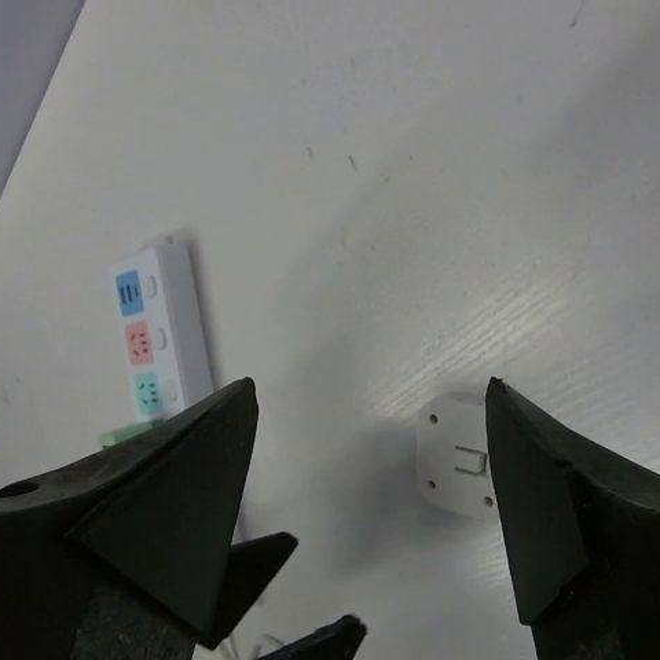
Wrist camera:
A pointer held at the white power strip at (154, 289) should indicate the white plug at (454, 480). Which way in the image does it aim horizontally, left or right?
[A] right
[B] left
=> [A]
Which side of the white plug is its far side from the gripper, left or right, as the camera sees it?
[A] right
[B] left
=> [A]
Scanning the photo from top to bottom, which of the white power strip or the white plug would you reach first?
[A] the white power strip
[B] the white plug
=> [A]
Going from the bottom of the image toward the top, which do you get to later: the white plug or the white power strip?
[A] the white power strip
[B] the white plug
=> [A]
